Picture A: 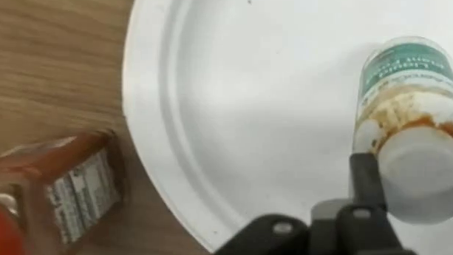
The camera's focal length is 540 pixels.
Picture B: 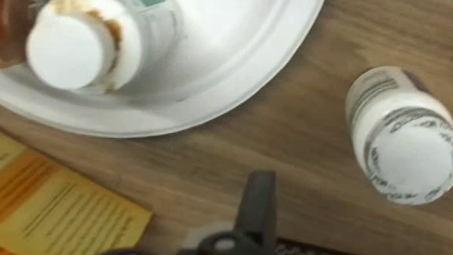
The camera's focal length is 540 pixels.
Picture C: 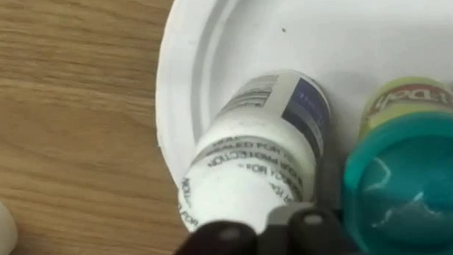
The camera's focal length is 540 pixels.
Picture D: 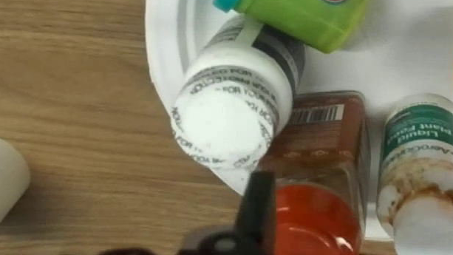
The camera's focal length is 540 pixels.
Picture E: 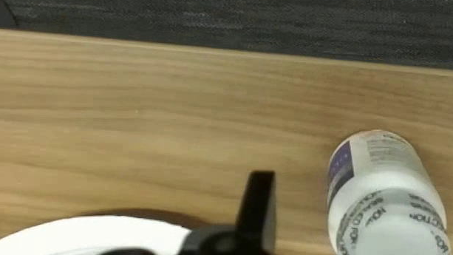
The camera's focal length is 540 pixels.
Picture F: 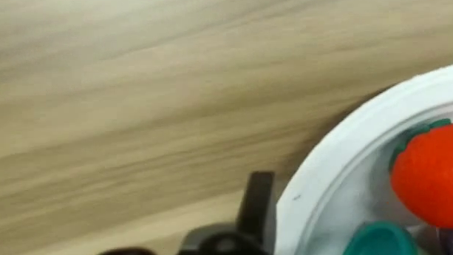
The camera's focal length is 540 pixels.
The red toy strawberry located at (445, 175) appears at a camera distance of 0.209 m.
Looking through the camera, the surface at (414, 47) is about 0.240 m away.
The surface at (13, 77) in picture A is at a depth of 0.286 m.
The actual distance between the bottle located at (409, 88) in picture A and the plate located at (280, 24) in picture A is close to 0.097 m.
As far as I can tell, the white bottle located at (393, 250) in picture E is 0.182 m from the camera.
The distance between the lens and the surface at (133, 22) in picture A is 0.248 m.
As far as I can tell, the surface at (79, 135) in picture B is 0.322 m from the camera.
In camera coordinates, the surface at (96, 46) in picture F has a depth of 0.246 m.
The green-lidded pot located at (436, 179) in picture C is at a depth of 0.150 m.
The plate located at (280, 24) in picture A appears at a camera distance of 0.252 m.
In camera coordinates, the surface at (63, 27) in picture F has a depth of 0.244 m.
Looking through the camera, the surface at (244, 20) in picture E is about 1.429 m away.
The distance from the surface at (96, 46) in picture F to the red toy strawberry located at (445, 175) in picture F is 0.157 m.
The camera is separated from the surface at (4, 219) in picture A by 0.197 m.
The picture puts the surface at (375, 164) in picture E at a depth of 0.210 m.
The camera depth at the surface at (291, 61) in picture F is 0.244 m.
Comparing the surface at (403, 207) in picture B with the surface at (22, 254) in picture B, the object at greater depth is the surface at (403, 207) in picture B.
